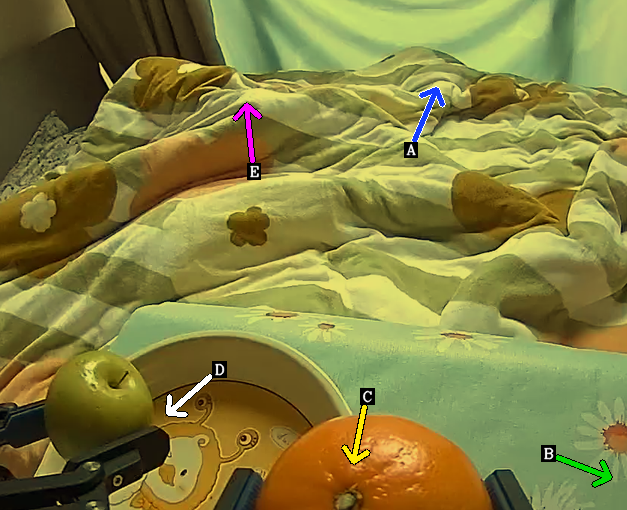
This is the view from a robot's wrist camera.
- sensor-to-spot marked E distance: 816 millimeters
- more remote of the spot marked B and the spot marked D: the spot marked D
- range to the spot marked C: 89 millimeters
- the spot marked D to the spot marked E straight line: 664 millimeters
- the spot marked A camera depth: 955 millimeters
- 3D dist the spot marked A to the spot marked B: 918 millimeters
